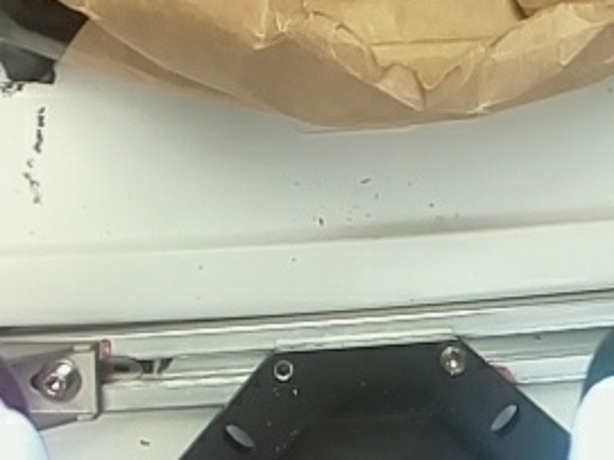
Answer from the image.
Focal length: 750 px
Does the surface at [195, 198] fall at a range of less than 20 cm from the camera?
no
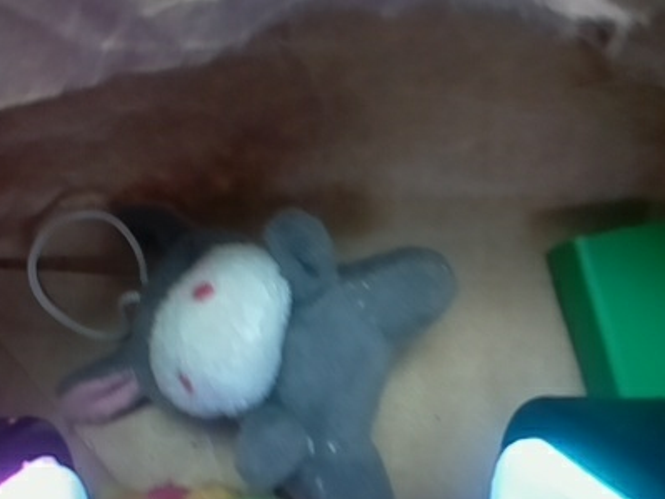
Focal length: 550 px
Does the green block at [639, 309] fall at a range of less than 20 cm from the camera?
yes
